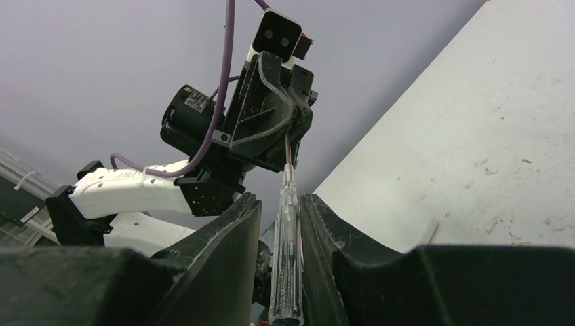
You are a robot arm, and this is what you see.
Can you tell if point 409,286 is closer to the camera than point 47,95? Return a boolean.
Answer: True
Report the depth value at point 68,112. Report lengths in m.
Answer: Maybe 0.649 m.
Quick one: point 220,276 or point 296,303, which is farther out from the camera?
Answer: Point 296,303, I'd say.
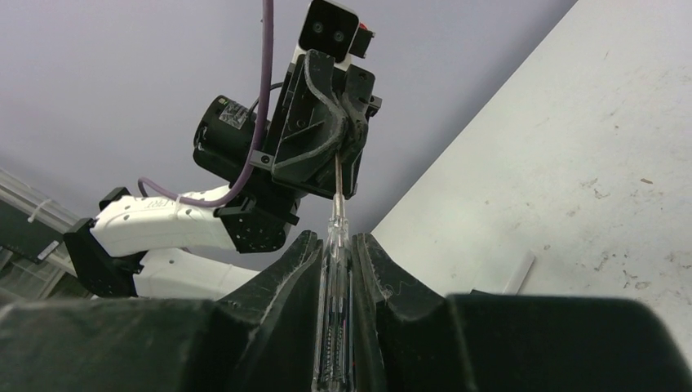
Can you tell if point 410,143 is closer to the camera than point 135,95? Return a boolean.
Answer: False
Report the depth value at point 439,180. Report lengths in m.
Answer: Maybe 0.665 m.
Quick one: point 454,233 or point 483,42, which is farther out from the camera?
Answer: Point 483,42, I'd say.
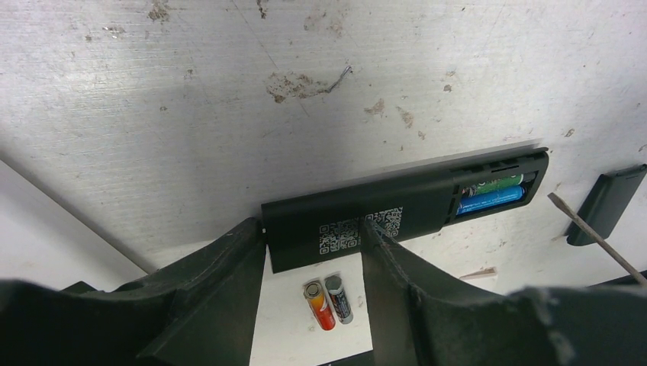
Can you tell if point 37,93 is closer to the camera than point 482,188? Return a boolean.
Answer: True
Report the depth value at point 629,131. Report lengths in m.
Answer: Maybe 0.196 m.
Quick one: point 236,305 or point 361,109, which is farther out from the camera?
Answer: Point 361,109, I'd say.
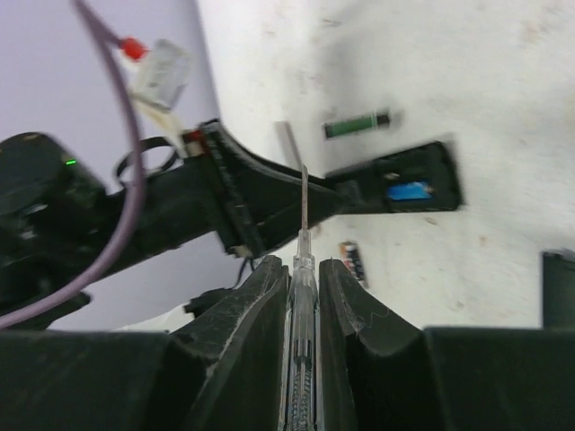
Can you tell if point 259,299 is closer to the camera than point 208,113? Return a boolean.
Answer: True
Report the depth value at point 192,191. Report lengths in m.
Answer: Maybe 0.285 m.
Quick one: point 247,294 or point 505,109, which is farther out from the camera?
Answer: Point 505,109, I'd say.
